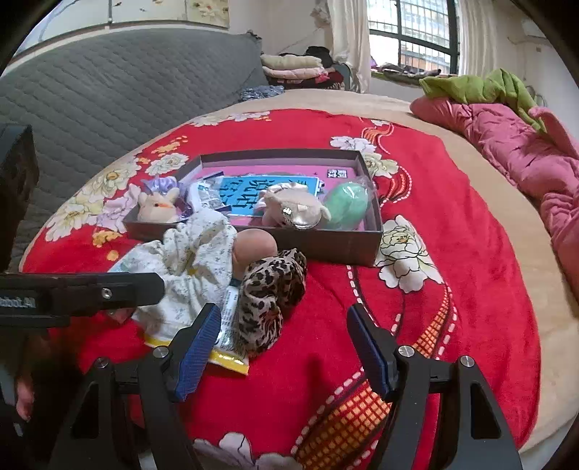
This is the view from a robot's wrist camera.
Q: Let me know the depth of the leopard scrunchie @ (270, 295). I need it in cm. Digits only.
A: 13.2
Q: Not the pixel distance, the real one: how far is the shallow box @ (326, 246) from the plush pig @ (290, 210), in cm? Digits only.
A: 4.6
Q: Determine whether the shallow box @ (326, 246) is positioned farther from the camera than the white floral scrunchie @ (195, 260).
A: yes
Q: closer to camera: the yellow-edged packet @ (228, 356) or the point at (121, 316)?
A: yellow-edged packet @ (228, 356)
Q: What is the depth separation between the point at (312, 268) and the point at (383, 76), the farther of the two, in cm? Digits only.
A: 169.5
